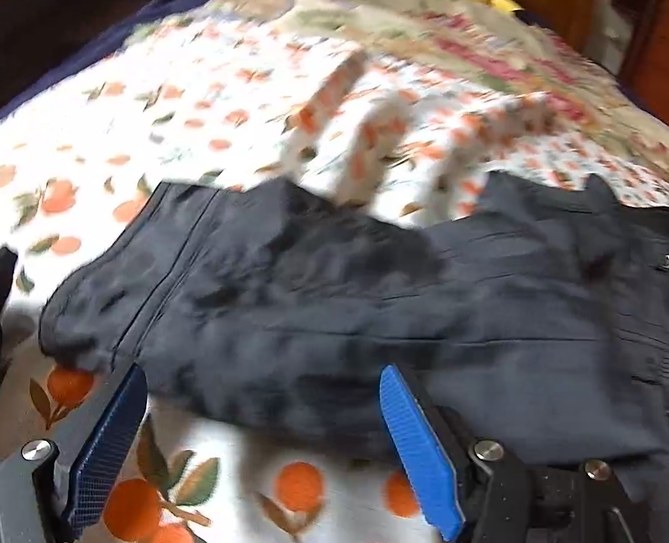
Any idea how far the surface at column 70, row 107 is from the surface at column 383, row 288? In cm, please. Leave out the unit.

31.7

Estimate how far the surface at column 222, row 275 lies from the surface at column 305, row 532 in the physical scene. In cm, please. Leave out the unit.

10.5

I want to know how far the surface at column 213, row 82 is from the camera. In cm, please. Leave out the unit.

35.6

What's the z-distance of the surface at column 70, row 107 from the camera? In cm, please. Leave out the unit.

28.6

Relative to the surface at column 188, row 317, how far back does the surface at column 383, row 288 sit? In cm, please. Leave out the unit.

2.9

the depth at the surface at column 222, row 275? In cm, please. Leave out the unit.

15.9

For this image, determine the depth of the surface at column 305, row 532. In cm, please. Leave out the unit.

12.4

How far back from the lens is the surface at column 482, row 131? In cm, please. Leave out the unit.

36.6

